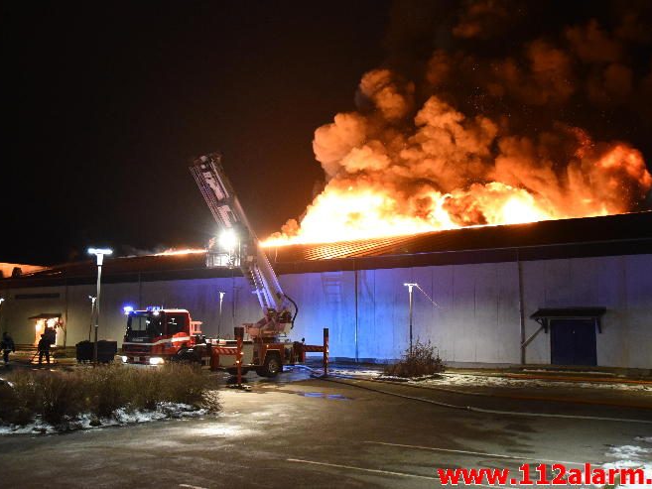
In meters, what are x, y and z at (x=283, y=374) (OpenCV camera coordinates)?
(-1.81, 5.50, 26.08)

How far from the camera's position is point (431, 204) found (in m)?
44.5

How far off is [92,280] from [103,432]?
35.8 meters

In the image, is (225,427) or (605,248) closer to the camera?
(225,427)

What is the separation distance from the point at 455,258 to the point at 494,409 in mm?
16502

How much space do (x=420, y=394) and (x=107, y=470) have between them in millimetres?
11668

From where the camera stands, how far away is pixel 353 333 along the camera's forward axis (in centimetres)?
3414

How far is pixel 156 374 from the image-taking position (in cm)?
1460

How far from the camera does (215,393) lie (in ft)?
53.2

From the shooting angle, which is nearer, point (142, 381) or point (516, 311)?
point (142, 381)

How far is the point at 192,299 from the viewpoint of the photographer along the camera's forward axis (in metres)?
40.3

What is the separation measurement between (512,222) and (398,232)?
8.10 meters

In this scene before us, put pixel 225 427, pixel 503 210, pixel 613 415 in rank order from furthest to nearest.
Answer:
pixel 503 210 → pixel 613 415 → pixel 225 427

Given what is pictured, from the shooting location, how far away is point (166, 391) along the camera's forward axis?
14.3 meters

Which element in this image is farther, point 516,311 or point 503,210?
point 503,210

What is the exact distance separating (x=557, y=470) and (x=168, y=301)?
35.3 meters

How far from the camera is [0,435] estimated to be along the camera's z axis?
37.3 feet

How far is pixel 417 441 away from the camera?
11.2m

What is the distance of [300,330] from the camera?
36428 millimetres

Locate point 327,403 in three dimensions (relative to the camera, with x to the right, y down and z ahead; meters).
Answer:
(0.05, 4.26, 16.55)

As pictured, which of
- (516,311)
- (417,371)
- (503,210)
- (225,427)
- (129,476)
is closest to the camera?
(129,476)

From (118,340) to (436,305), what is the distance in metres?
23.2

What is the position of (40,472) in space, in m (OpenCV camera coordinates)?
(-4.01, 3.21, 8.63)
